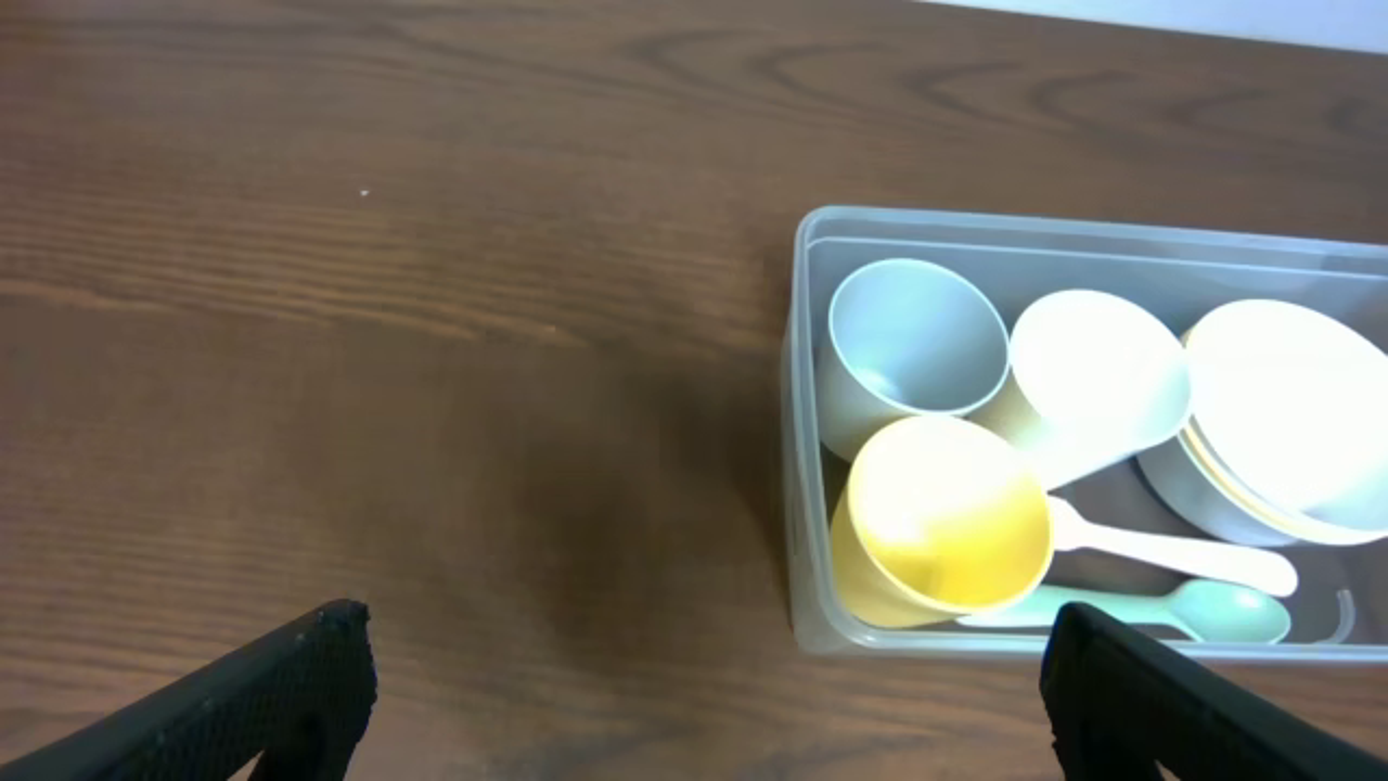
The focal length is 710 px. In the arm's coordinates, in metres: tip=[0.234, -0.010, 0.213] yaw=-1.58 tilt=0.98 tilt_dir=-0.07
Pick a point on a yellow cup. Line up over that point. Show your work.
Yellow cup: pixel (942, 541)
Where the gripper would land: (640, 742)
Offset right in the image ≈ 0.127 m
Offset up in the image ≈ 0.080 m
Image right, in the arm's axes = (cos(yaw), sin(yaw)) = (cos(-1.58), sin(-1.58)) = (-0.009, -1.000)
Image up, in the arm's axes = (-sin(yaw), cos(yaw)) = (1.000, -0.009)
Move = offset right · image right + offset up · image up = 0.127 · (-0.009, -1.000) + 0.080 · (1.000, -0.009) = (0.079, -0.128) m
New position = tip + move = (0.234, -0.010) + (0.079, -0.128) = (0.313, -0.138) m
Length of the move = √(0.079² + (-0.128)²) = 0.150 m
Lined up to begin with (within 0.02 m)? 0.150 ≥ 0.02, so no
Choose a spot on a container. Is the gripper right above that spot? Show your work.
Container: pixel (1178, 270)
Where the gripper would land: (640, 742)
Offset right in the image ≈ 0.237 m
Offset up in the image ≈ 0.196 m
Image right, in the arm's axes = (cos(yaw), sin(yaw)) = (cos(-1.58), sin(-1.58)) = (-0.009, -1.000)
Image up, in the arm's axes = (-sin(yaw), cos(yaw)) = (1.000, -0.009)
Move = offset right · image right + offset up · image up = 0.237 · (-0.009, -1.000) + 0.196 · (1.000, -0.009) = (0.194, -0.239) m
New position = tip + move = (0.234, -0.010) + (0.194, -0.239) = (0.428, -0.249) m
Length of the move = √(0.194² + (-0.239)²) = 0.308 m
Lined up (within 0.02 m)? 0.308 ≥ 0.02, so no
